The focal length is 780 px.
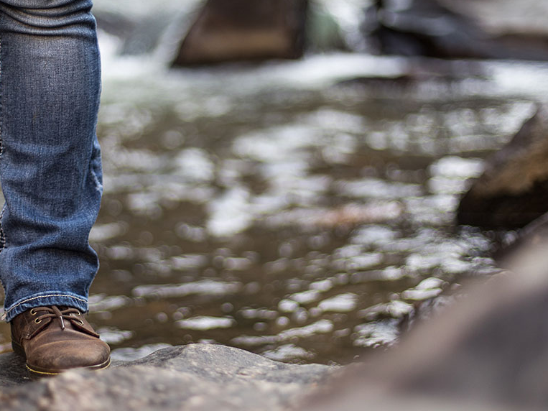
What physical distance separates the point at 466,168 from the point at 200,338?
6.69 feet

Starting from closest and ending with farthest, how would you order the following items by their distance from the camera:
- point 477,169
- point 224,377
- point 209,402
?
point 209,402
point 224,377
point 477,169

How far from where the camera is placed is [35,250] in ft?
5.09

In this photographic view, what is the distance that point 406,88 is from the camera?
6.04m

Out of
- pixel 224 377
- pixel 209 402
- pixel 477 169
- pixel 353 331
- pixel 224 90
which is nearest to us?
pixel 209 402

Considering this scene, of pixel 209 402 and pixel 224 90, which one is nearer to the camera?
pixel 209 402

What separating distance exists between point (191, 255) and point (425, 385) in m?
2.13

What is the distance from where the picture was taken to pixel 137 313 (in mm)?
2274

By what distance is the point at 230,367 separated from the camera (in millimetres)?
1416

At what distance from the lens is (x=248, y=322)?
2215 mm

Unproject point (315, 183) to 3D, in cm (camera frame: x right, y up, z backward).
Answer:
(19, 10, -362)

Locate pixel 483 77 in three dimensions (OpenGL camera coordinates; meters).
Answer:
(1.67, 1.03, -6.38)

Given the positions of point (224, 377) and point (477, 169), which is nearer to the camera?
point (224, 377)

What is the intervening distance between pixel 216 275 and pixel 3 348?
798 mm

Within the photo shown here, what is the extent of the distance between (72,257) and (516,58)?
239 inches

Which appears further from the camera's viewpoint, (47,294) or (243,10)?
(243,10)

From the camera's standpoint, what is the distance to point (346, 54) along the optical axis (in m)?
7.81

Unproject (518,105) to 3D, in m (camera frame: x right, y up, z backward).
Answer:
(1.61, 0.66, -5.27)

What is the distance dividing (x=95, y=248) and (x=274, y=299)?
79cm

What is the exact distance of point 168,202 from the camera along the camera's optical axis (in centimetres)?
337

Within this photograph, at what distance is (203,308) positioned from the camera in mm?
2327

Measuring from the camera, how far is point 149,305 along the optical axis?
234cm

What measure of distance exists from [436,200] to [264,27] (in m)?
4.40
